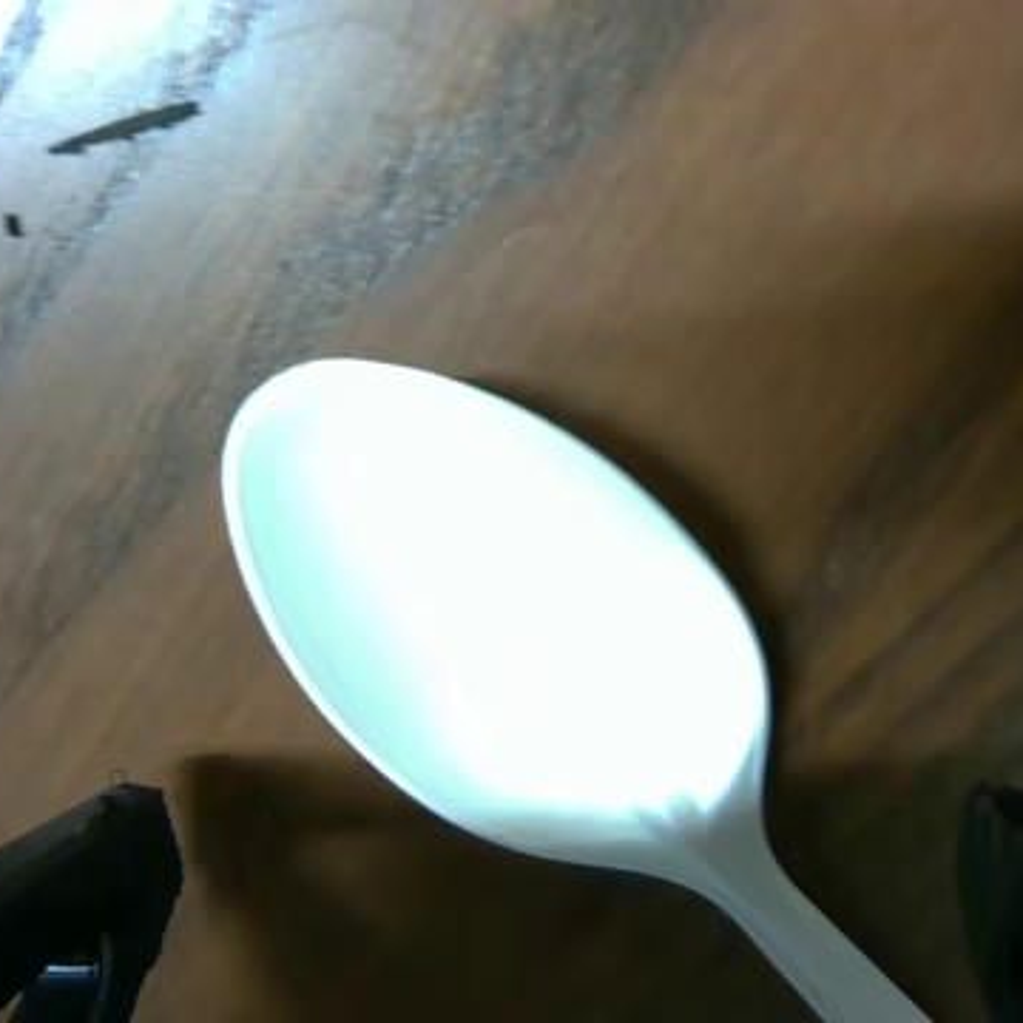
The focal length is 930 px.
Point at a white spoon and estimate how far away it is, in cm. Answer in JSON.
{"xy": [507, 623], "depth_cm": 9.5}
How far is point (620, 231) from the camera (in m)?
0.086
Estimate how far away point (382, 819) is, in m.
0.105
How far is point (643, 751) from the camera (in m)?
0.100
